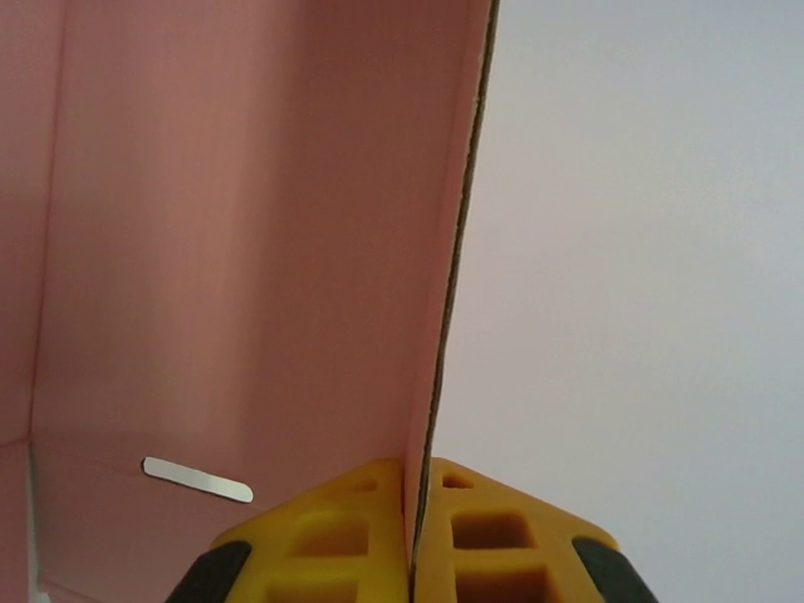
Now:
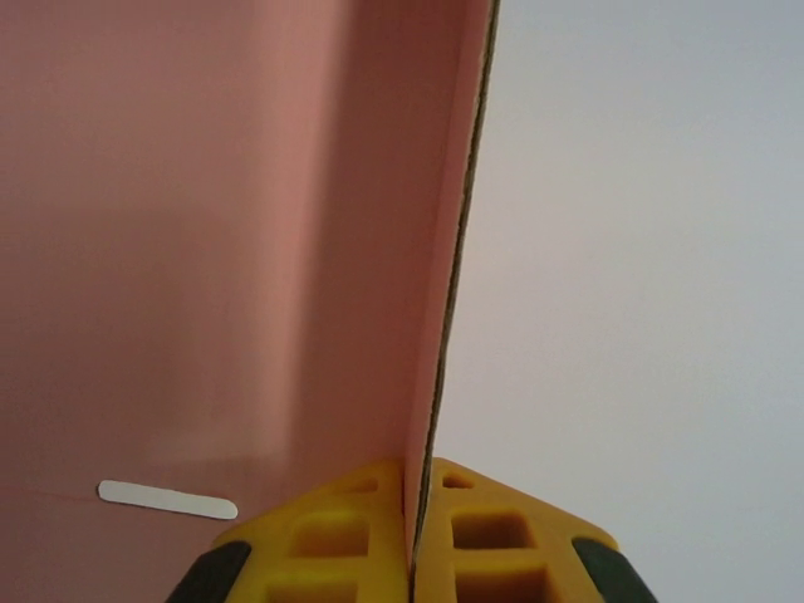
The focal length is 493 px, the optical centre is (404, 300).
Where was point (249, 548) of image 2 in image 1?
on the gripper
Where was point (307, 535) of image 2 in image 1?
on the gripper
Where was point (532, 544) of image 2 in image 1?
on the gripper
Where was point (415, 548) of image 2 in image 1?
on the gripper
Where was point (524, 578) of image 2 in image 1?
on the gripper
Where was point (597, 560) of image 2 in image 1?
on the gripper
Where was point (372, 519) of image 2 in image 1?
on the gripper
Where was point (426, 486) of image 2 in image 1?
on the gripper
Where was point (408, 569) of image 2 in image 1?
on the gripper
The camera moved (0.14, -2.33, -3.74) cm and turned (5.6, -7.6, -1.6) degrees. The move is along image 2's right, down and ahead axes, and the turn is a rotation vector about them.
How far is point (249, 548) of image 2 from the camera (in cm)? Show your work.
Same point in image 1: it moves with the camera, so can't triangulate
Estimated depth ~ 6.3 cm
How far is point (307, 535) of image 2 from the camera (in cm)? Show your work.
Same point in image 1: it moves with the camera, so can't triangulate
Estimated depth ~ 7.0 cm
